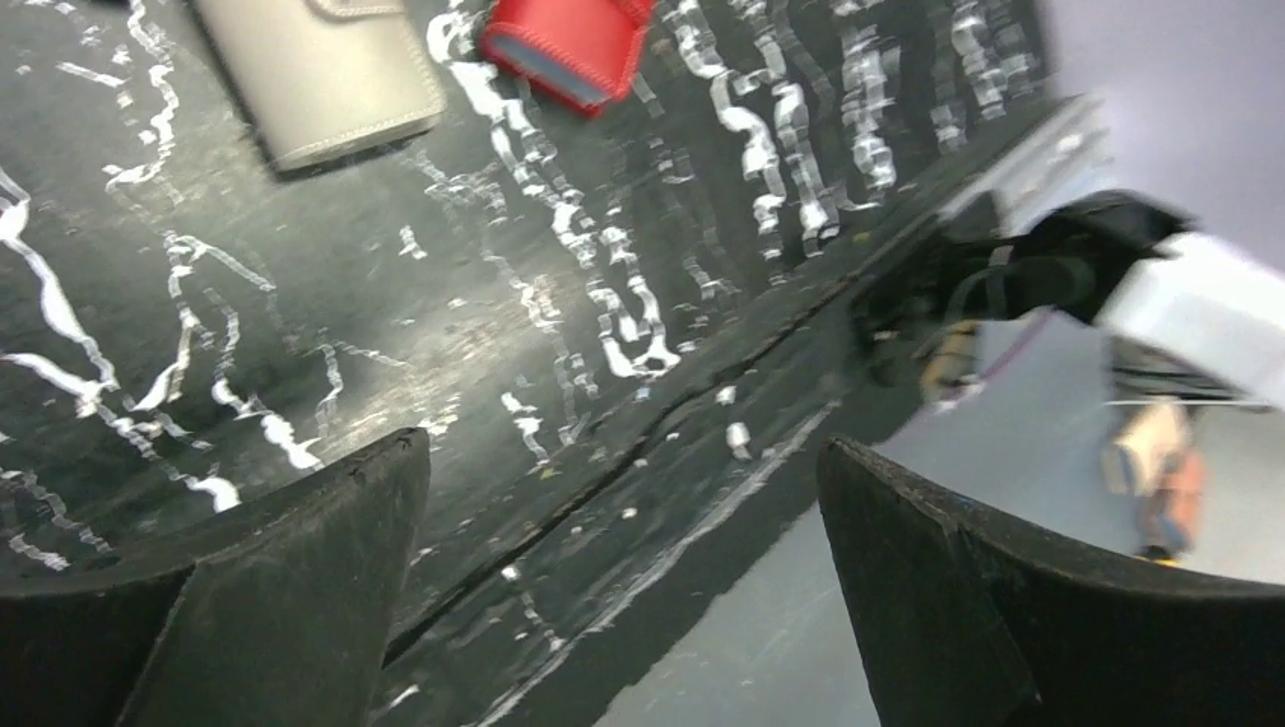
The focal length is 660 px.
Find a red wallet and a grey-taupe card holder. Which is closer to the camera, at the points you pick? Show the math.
Red wallet: pixel (564, 41), depth ~ 29.9 cm
Grey-taupe card holder: pixel (323, 56), depth ~ 24.7 cm
Depths: 24.7 < 29.9
Closer: grey-taupe card holder
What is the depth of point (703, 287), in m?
0.398
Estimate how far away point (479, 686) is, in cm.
34.5
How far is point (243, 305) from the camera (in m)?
0.271
